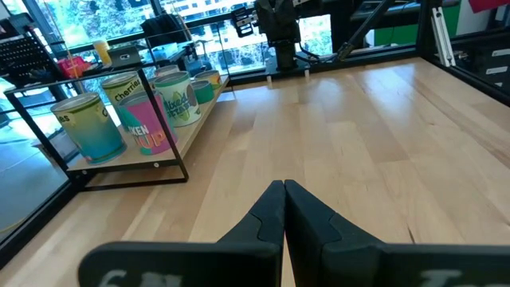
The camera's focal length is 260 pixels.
**What's the span of the teal can located at (x=80, y=112) along its longest direction? Round it.**
Approx. 0.11 m.

**Give the depth of the teal can located at (x=80, y=112) relative to the camera. Round it.**
Approx. 0.37 m.

